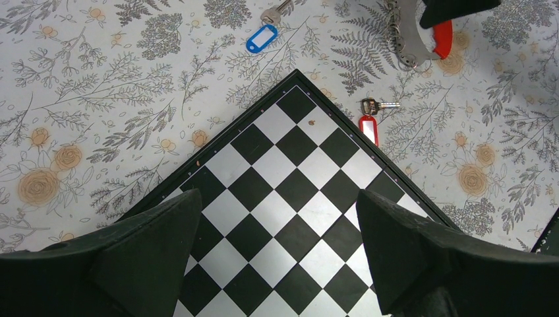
Q: Using screen coordinates where y increases downward, is the dy needed to move a cursor from the red plastic tag seen at x=367, y=122 to the blue-tagged key seen at x=264, y=35 positive or negative?
A: Negative.
Q: Would the red plastic tag seen at x=367, y=122 mostly fit inside a crop of the image's left half?
A: No.
Q: To measure how far the red plastic tag seen at x=367, y=122 is from the gripper, holding the tape's zero end at the gripper, which way would the tape run as seen from the camera, right or left?
A: Right.
Q: Stitching this image onto the left end of a panorama, would the floral table cover seen at x=132, y=75 sit nearer the stitch line than the far edge?
A: No.
